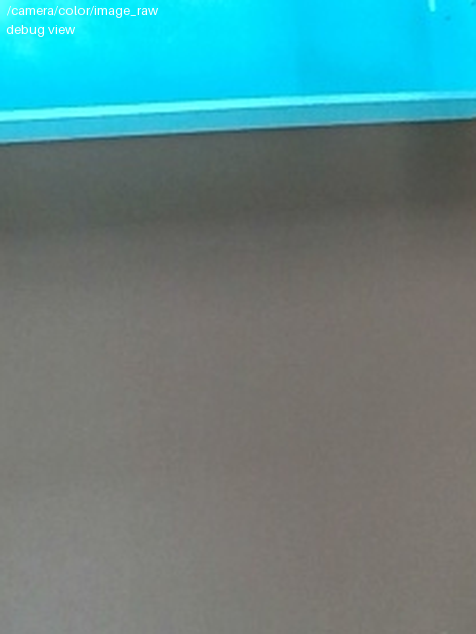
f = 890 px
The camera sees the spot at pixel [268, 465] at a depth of 0.508 m.
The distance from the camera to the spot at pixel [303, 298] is 0.512 m.
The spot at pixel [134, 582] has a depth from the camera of 0.498 m.
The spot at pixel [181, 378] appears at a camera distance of 0.503 m.
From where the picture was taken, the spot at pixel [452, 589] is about 0.522 m away.
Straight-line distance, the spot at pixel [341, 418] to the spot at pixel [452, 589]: 0.128 m.
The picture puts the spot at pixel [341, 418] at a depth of 0.514 m.
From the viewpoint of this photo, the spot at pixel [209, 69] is 0.510 m away.
